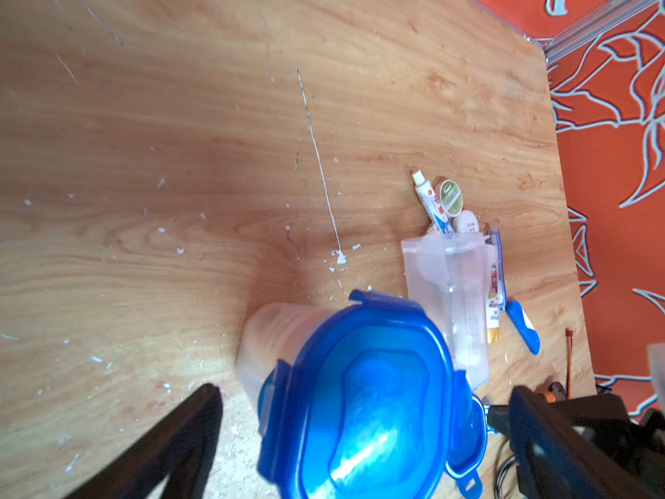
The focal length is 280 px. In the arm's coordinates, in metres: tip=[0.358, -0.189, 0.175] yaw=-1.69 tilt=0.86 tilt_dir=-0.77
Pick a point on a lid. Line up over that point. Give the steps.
Lid: pixel (358, 416)
Where the gripper would land: (348, 388)
Error right in the image ≈ 0.004 m
Error up in the image ≈ -0.011 m
Image right, in the arm's axes = (cos(yaw), sin(yaw)) = (cos(-1.69), sin(-1.69)) = (-0.119, -0.993)
Image up, in the arm's axes = (-sin(yaw), cos(yaw)) = (0.993, -0.119)
Move = error right · image right + error up · image up = 0.004 · (-0.119, -0.993) + (-0.011) · (0.993, -0.119) = (-0.011, -0.003) m
Target = tip + move = (0.358, -0.189) + (-0.011, -0.003) = (0.347, -0.192) m
Distance to move = √((-0.011)² + (-0.003)²) = 0.011 m
Already lined up (within 0.02 m)? 0.011 < 0.02, so yes
